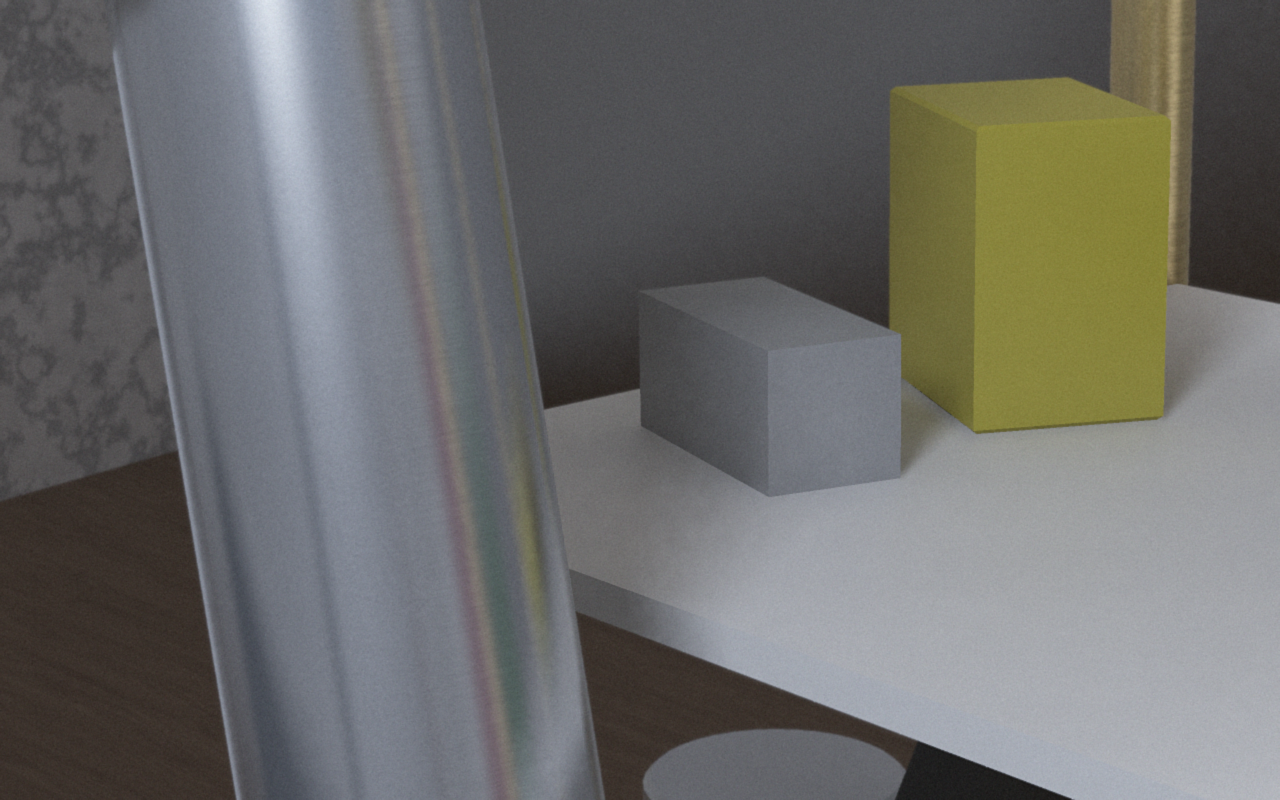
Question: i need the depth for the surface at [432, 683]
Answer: 39.6 cm.

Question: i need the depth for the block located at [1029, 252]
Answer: 57.3 cm.

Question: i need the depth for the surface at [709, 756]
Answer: 84.6 cm.

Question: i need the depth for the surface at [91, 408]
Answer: 467.5 cm.

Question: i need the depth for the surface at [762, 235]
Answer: 425.8 cm.

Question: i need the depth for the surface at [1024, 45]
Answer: 392.3 cm.

